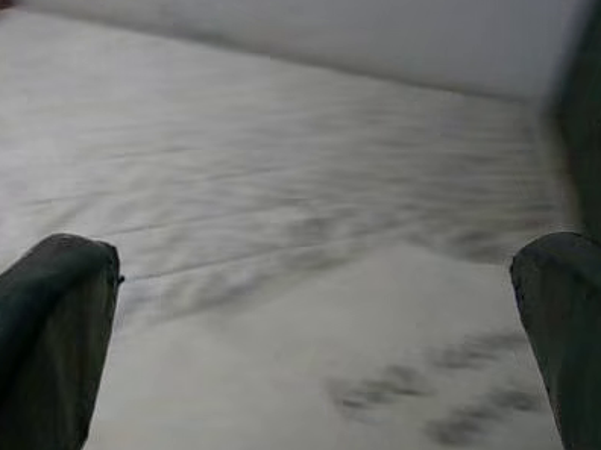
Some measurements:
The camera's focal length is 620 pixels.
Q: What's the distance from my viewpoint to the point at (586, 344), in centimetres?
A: 8.4
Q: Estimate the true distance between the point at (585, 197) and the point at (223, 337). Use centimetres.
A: 63.0
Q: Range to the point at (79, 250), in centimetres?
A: 9.0
